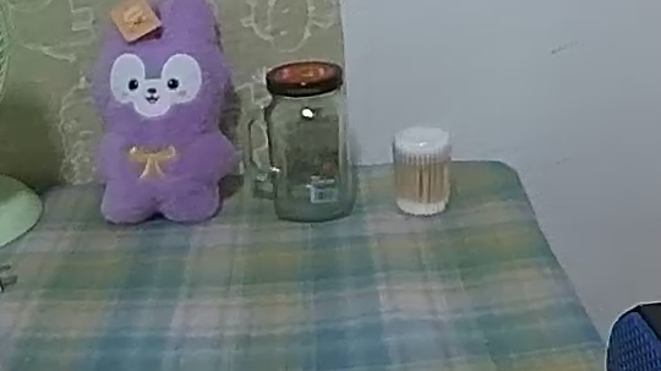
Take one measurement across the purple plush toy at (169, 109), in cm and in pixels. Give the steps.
Physical span ≈ 12.0 cm
Endpoints: (101, 113), (222, 106)
Span in pixels = √((222 - 101)² + (113 - 106)²) = 121 px
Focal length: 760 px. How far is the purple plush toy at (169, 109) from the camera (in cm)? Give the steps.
Distance = focal length × physical span / span in pixels = 760 × 12.0 / 121 = 75.4 cm
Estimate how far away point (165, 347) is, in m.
0.538
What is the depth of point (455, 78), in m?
0.798
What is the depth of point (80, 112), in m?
0.811
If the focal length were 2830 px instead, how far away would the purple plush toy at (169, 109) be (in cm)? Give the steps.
Distance = focal length × physical span / span in pixels = 2830 × 12.0 / 121 = 280.7 cm
